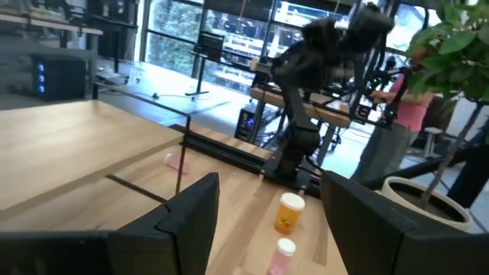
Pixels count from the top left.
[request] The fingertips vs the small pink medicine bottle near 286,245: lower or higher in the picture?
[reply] higher
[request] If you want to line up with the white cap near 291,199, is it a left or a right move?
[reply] right
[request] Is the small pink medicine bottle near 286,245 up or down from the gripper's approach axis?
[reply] down
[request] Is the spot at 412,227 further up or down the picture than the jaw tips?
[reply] down
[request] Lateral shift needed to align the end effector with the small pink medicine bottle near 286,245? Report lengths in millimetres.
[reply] right: 45 millimeters
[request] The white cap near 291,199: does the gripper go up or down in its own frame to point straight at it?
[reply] down
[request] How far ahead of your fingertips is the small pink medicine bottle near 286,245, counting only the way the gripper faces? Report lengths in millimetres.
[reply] 181 millimeters
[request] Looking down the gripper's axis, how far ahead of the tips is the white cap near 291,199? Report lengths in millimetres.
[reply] 296 millimeters
